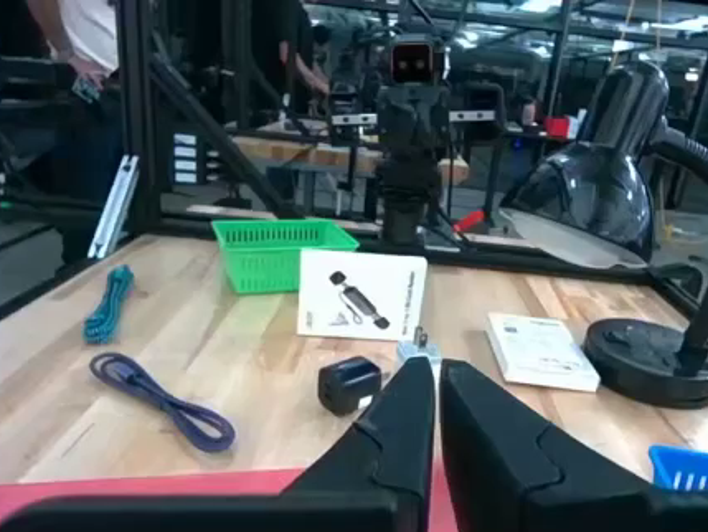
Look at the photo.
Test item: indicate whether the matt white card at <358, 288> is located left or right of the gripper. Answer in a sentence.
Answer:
To line up with the matt white card at <358, 288>, the gripper must shift left.
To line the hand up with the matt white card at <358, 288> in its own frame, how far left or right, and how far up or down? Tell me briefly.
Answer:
You'd move 0.044 m left and 0.117 m down.
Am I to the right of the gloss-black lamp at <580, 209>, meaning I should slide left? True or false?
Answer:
False
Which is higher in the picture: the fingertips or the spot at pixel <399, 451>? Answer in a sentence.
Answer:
In the picture, the fingertips appear higher than the spot at pixel <399, 451>.
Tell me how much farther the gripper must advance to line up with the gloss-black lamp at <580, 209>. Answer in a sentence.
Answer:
Depth-wise, along the approach, the gloss-black lamp at <580, 209> lies in front of the fingers by 0.311 m.
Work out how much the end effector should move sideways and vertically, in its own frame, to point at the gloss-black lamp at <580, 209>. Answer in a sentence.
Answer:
It's 0.131 m right and 0.028 m down in the gripper's frame.
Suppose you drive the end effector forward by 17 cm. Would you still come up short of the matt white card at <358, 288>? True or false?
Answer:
True
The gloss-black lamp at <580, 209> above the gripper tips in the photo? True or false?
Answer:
True.
